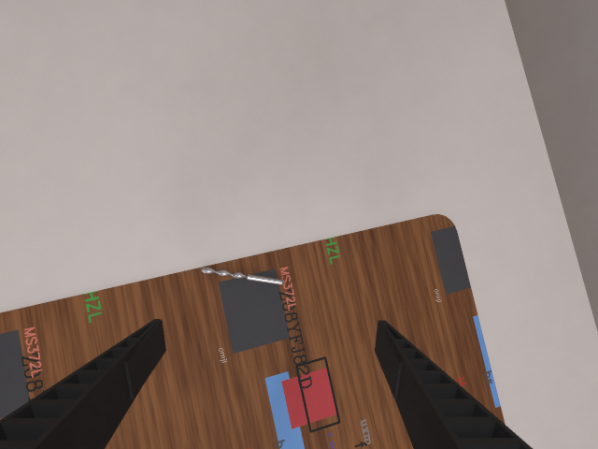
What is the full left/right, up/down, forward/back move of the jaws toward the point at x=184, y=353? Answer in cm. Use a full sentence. The hand-frame displacement from the fingertips to the point at x=184, y=353 is 6.1 cm to the left, 4.1 cm down and 3.6 cm forward.
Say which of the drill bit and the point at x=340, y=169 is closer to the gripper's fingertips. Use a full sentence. Comparing distances from the fingertips to the drill bit and to the point at x=340, y=169, the shorter one belongs to the drill bit.
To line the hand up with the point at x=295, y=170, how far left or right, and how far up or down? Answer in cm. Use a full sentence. Pointing the fingers straight at the point at x=295, y=170 calls for a shift of 1.2 cm to the right and 7.3 cm up.
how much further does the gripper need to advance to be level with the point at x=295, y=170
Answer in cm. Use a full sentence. The gripper's remaining advance to be level with the point at x=295, y=170 is 8.4 cm.
